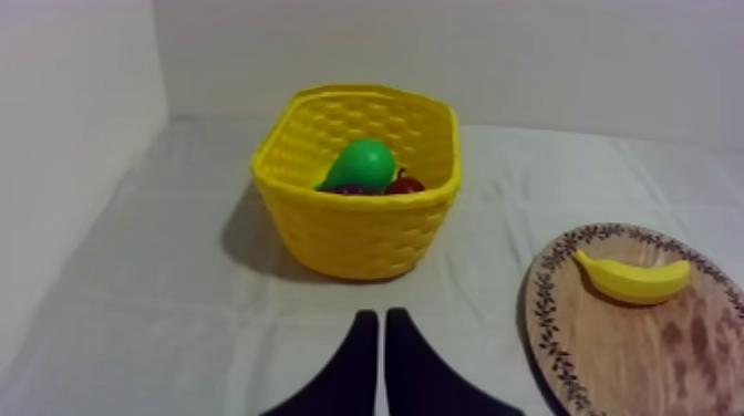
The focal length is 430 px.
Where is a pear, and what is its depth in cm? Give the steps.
Pixel: (361, 165)
Edge pixels: (333, 163), (396, 168)
Span in pixels = sqrt((396 - 333)^2 + (168 - 163)^2) = 63 px
Actual span ≈ 6.9 cm
Distance from the camera = focal length * actual span / span in pixels = 430 * 6.9 / 63 = 47.1 cm
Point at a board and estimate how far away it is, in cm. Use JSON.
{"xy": [631, 343], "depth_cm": 33.4}
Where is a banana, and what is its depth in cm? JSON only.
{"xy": [633, 279], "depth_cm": 36.8}
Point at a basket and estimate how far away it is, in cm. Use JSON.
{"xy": [357, 237], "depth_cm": 35.2}
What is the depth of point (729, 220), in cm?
48.0
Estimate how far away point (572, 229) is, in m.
0.452
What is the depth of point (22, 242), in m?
0.329
